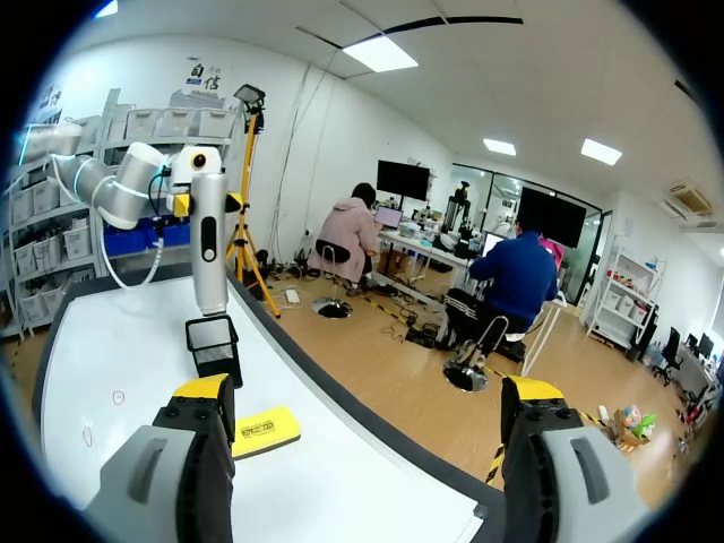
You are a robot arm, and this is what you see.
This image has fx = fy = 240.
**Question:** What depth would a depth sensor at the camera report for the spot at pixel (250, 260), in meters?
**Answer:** 1.78

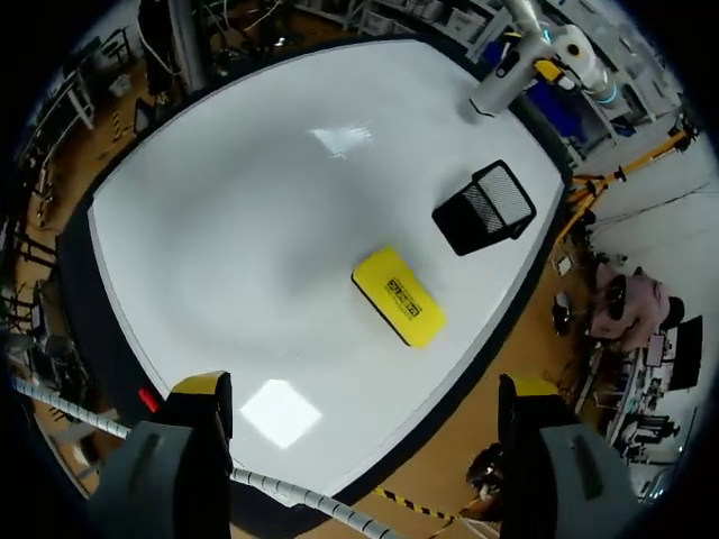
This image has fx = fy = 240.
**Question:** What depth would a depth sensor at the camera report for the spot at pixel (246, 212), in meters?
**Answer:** 0.24

